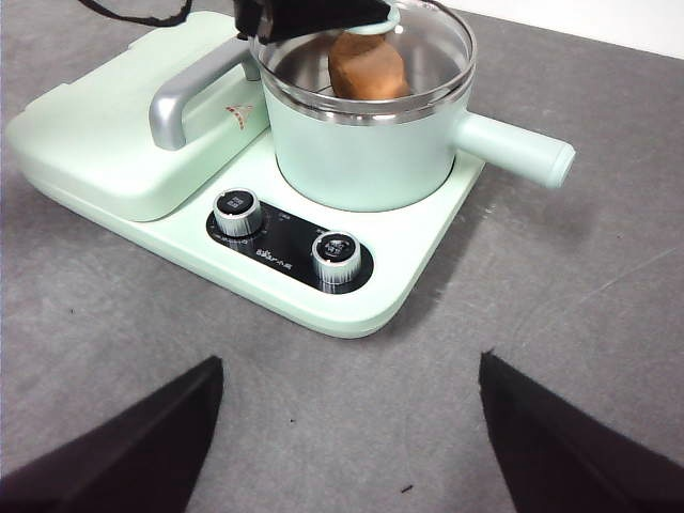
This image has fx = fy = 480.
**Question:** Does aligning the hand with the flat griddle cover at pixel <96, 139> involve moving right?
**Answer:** No

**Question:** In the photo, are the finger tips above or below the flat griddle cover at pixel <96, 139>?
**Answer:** Below

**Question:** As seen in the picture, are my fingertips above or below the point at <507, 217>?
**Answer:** Below

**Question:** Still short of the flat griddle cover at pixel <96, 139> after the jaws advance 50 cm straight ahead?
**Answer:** No

